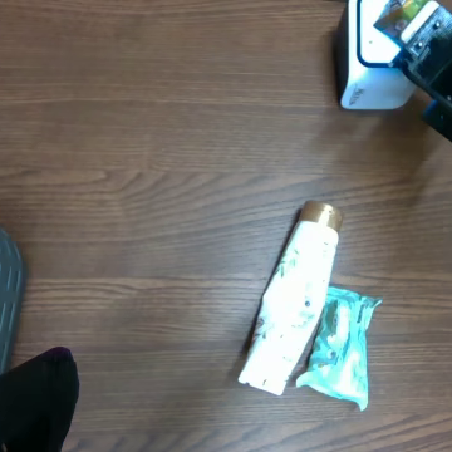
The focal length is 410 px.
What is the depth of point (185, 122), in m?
0.492
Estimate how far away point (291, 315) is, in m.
0.428
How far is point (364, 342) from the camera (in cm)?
44.9
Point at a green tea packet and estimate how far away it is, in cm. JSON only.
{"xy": [334, 376], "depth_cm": 42.5}
